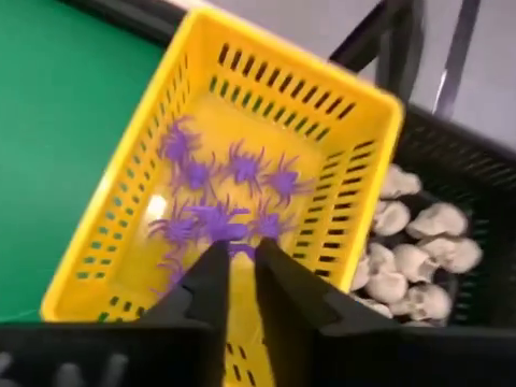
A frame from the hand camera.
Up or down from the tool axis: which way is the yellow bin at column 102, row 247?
Down
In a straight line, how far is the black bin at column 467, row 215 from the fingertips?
7.0 inches
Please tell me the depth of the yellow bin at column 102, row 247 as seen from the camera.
6.2 inches
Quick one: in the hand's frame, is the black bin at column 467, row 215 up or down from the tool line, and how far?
Down: 1.2 inches
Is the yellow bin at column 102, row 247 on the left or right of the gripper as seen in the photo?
Left
